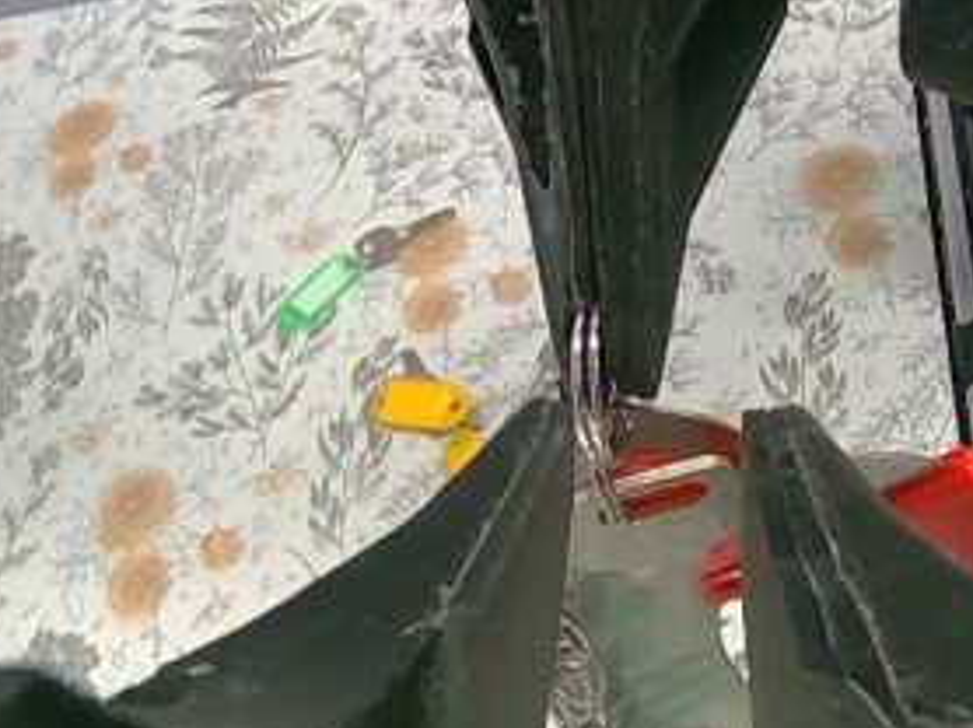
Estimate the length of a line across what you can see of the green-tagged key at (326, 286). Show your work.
Physical size: about 4.9 cm
Endpoints: (286, 328), (357, 256)
Apparent size = sqrt((357 - 286)^2 + (328 - 256)^2) = 101 px
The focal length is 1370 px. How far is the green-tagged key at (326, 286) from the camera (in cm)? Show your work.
Depth = focal length * physical size / apparent size = 1370 * 4.9 / 101 = 66.5 cm
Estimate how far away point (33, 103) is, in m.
0.819
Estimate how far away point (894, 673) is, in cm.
7.5
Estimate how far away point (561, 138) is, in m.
0.166
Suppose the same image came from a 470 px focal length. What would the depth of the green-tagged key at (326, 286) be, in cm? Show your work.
Depth = focal length * physical size / apparent size = 470 * 4.9 / 101 = 22.8 cm
